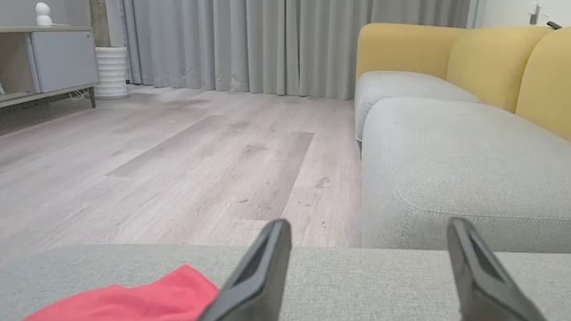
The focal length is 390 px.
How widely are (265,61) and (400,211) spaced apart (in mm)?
3178

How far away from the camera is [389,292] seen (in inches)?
11.96

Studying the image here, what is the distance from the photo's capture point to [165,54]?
3.745 meters

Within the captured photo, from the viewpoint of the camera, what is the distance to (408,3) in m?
3.309

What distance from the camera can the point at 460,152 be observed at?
0.749 meters

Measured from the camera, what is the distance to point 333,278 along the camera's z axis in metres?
0.328

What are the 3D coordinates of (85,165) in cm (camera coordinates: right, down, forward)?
(-79.5, 2.9, 177.0)

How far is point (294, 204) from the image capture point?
1.387 m

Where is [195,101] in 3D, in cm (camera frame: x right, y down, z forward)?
(-64.8, -43.2, 318.1)

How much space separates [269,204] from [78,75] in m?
1.821

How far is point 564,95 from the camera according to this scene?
109.6 centimetres

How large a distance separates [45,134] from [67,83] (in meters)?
0.474

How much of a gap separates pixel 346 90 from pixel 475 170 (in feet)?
9.845

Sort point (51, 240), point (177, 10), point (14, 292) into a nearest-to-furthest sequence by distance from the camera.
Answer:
point (14, 292)
point (51, 240)
point (177, 10)

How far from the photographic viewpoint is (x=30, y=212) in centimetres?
134.7

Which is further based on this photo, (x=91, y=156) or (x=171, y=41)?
(x=171, y=41)

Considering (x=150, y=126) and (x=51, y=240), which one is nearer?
(x=51, y=240)

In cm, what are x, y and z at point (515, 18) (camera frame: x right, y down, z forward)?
(137.2, -87.4, 221.6)

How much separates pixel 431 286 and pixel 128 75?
3931 millimetres

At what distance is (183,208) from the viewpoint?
4.491 feet

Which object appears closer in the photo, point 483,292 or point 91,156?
point 483,292

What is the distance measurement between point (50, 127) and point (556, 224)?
2.471 metres

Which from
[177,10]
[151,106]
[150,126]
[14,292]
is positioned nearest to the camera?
[14,292]
